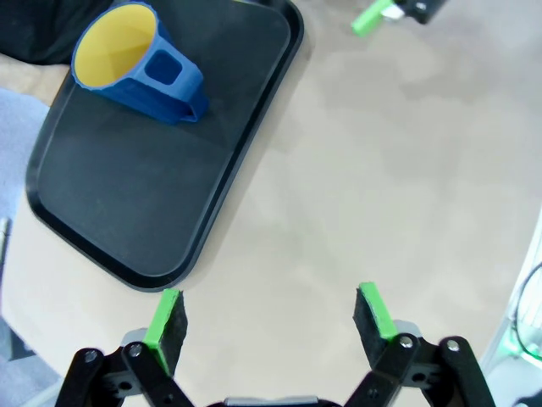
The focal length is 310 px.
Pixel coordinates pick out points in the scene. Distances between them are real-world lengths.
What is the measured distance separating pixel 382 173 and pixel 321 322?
0.495 feet

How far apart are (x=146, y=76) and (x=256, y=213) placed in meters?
0.154

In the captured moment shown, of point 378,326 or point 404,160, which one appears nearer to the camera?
point 378,326

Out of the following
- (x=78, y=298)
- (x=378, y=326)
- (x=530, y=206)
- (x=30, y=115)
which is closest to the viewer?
(x=378, y=326)

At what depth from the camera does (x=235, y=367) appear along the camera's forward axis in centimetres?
28.0

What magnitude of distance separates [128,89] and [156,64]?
0.027 m

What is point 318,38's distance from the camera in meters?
0.284

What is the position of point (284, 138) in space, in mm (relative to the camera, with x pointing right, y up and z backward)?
(13, 66, -283)

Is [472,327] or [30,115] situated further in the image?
[30,115]

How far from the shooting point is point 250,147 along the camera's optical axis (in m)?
0.287

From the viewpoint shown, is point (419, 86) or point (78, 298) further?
point (78, 298)

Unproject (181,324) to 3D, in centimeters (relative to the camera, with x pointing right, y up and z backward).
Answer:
(-3.8, -5.0, -12.4)

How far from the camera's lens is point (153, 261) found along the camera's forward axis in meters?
0.289

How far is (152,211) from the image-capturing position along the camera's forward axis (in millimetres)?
291

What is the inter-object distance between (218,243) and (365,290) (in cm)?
18.7

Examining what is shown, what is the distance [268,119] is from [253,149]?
0.109ft

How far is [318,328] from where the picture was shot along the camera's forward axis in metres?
0.273

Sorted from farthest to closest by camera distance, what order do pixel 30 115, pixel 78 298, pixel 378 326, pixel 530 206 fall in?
pixel 30 115 > pixel 78 298 > pixel 530 206 > pixel 378 326

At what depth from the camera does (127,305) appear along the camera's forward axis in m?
0.294

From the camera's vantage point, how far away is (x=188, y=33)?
11.68 inches

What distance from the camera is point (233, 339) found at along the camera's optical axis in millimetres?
281

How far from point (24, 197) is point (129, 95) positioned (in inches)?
10.18

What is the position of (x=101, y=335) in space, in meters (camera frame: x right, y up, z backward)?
(-0.195, -0.146, -0.297)
